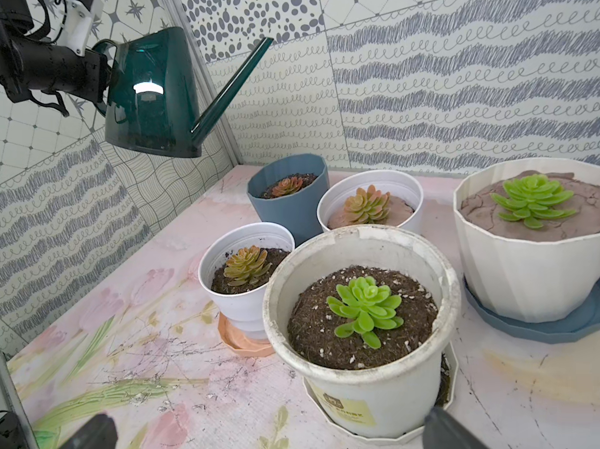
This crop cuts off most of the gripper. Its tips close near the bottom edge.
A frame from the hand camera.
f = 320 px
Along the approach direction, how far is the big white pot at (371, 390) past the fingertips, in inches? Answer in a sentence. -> The along-axis distance from the fingertips to the big white pot at (371, 390) works out to 4.3in.
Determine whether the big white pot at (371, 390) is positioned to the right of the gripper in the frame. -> Yes.
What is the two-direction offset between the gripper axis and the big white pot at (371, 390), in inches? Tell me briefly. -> Shift 3.1in to the right and 4.4in down.
